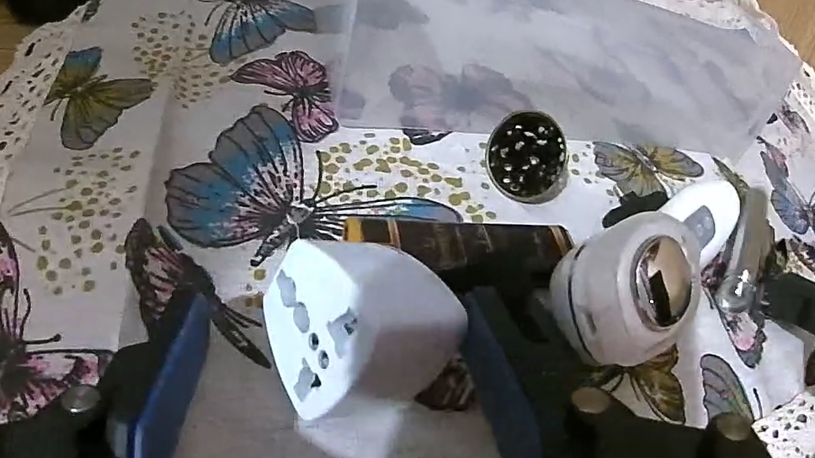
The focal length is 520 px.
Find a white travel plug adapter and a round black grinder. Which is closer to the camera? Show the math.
White travel plug adapter: at (363, 330), depth ≈ 9.7 cm
Round black grinder: at (527, 146), depth ≈ 18.2 cm
Compare the depths: 9.7 < 18.2
Answer: white travel plug adapter
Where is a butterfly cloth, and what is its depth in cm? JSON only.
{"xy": [132, 162], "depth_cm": 16.6}
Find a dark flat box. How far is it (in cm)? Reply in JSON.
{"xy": [467, 242], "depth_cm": 15.6}
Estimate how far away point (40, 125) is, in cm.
17.5
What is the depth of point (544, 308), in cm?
13.4
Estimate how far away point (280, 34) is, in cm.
23.9
